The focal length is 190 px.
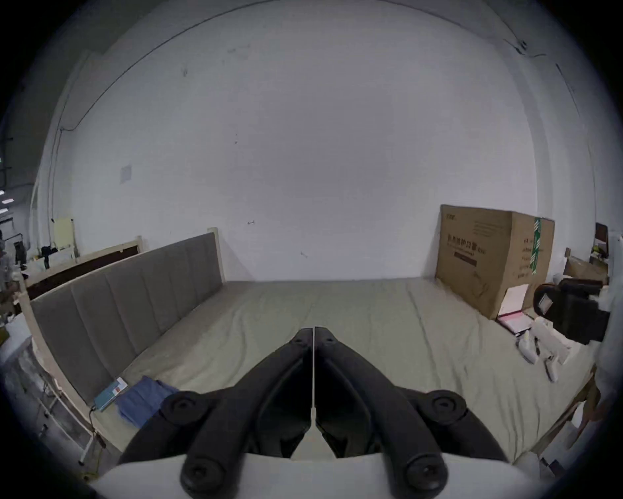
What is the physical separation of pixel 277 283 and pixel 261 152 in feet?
2.761

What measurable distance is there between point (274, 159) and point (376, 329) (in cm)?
106.3

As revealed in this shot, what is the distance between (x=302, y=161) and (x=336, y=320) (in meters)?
0.896

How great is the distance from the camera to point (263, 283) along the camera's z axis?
47.21 inches

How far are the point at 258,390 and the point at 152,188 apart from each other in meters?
1.775

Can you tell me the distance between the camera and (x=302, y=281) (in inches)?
47.31

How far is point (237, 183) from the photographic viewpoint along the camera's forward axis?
1.107m

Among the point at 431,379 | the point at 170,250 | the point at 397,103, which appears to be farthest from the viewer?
the point at 397,103

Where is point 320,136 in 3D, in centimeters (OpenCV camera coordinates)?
(5.2, -68.1, 100.8)

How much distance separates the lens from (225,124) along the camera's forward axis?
1013mm

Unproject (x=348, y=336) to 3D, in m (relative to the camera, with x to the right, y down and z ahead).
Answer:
(0.136, 0.323, 0.645)

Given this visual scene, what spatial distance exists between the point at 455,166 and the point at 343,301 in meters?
1.169

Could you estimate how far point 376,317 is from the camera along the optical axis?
0.752 meters

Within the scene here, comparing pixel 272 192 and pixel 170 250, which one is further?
pixel 272 192

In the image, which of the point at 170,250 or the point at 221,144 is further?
the point at 221,144

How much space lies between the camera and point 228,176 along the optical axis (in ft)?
3.607

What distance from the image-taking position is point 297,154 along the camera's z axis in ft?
3.429

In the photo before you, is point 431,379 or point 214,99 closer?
point 431,379

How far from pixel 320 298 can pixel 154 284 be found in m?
0.799

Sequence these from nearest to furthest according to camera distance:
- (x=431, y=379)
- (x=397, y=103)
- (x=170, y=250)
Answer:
1. (x=431, y=379)
2. (x=170, y=250)
3. (x=397, y=103)

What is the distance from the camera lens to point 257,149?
3.446 feet

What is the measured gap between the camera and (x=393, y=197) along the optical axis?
106.2 centimetres

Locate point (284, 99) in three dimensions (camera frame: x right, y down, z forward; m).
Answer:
(-0.174, -0.963, 0.955)
